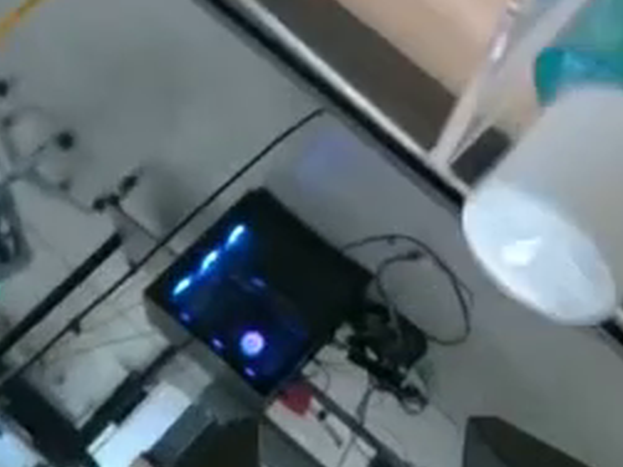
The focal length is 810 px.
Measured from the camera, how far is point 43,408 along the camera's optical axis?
2.766 m

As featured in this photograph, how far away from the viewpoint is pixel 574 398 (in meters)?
2.034

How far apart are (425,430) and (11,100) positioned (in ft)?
7.042

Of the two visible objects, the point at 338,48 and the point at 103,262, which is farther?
the point at 103,262

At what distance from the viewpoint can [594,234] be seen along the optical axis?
0.098 meters

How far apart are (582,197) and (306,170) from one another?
203.6 cm

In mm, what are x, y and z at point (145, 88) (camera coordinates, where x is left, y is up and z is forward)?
(497, 427, 2415)

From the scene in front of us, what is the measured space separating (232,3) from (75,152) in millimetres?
3180

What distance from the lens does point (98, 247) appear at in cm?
320.4

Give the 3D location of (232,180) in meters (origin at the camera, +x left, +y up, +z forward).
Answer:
(0.245, 0.158, 2.466)

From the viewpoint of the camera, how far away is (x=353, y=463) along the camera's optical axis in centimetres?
270.5

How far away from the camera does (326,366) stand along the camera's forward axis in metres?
2.682

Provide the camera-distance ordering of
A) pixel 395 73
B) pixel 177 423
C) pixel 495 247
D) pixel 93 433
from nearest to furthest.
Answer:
1. pixel 495 247
2. pixel 395 73
3. pixel 177 423
4. pixel 93 433

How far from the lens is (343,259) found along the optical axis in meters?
2.351

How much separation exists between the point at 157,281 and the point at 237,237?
0.262 meters

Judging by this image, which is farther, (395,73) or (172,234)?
(172,234)

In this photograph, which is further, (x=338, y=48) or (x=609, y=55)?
(x=338, y=48)

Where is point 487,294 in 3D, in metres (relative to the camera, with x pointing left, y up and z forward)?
(-0.425, -0.151, 1.963)

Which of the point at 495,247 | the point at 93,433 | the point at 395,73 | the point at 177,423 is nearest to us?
the point at 495,247

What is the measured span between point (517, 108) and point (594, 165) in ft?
0.403

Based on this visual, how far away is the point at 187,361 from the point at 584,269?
2.419 m

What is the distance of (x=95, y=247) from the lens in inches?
131.77

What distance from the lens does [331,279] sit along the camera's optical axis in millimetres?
2328
